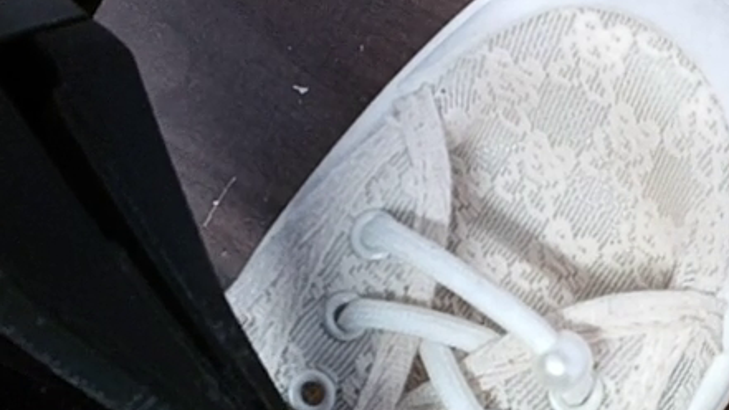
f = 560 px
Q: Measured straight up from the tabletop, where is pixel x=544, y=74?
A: 4.5 centimetres
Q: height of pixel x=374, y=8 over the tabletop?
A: 0.0 centimetres
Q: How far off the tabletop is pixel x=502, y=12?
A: 5.0 centimetres
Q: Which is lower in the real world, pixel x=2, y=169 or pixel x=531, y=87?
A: pixel x=531, y=87
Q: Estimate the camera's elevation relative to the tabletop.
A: 13.9 centimetres
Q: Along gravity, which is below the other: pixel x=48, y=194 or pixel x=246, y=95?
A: pixel x=246, y=95
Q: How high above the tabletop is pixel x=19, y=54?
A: 10.4 centimetres
